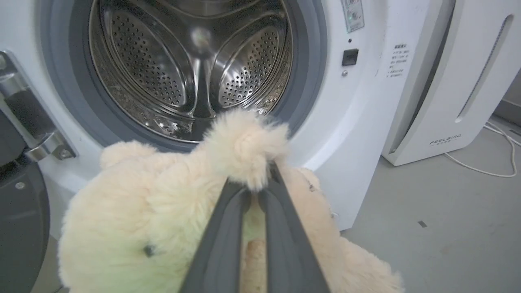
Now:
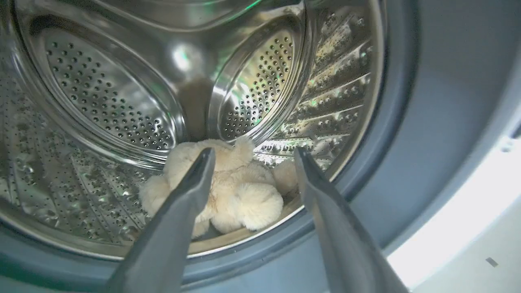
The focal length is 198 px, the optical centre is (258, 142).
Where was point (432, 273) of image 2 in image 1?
[324, 160]
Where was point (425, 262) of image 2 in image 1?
[319, 153]
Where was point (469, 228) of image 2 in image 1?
[340, 128]
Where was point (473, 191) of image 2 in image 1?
[324, 92]
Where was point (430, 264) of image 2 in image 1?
[322, 154]
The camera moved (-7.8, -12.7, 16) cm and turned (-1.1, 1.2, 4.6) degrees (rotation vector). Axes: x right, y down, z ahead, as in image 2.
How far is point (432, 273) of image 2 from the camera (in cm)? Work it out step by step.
Same point in image 1: (324, 160)
Lens distortion: too large to triangulate
Depth by eye ≈ 20.4 cm
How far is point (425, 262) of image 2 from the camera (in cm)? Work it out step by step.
Same point in image 1: (319, 153)
Lens distortion: too large to triangulate
Depth by eye ≈ 20.5 cm
